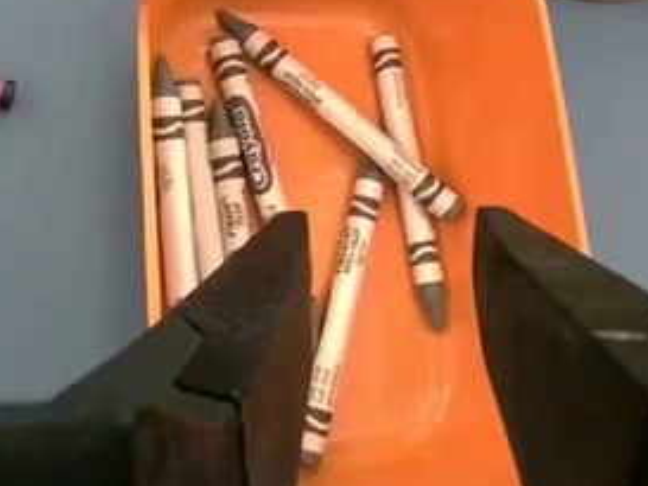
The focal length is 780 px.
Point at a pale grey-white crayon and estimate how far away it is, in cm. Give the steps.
Position in the image: (274, 58)
Edge pixels: (218, 10), (456, 214)
Apparent span = √((456 - 218)² + (214 - 10)²) = 313 px
Real span ≈ 9.2 cm
Depth = focal length · real span / apparent span = 780 · 9.2 / 313 = 22.9 cm
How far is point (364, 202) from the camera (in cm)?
22.9
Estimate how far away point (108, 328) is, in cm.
20.5
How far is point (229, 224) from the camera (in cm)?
21.2
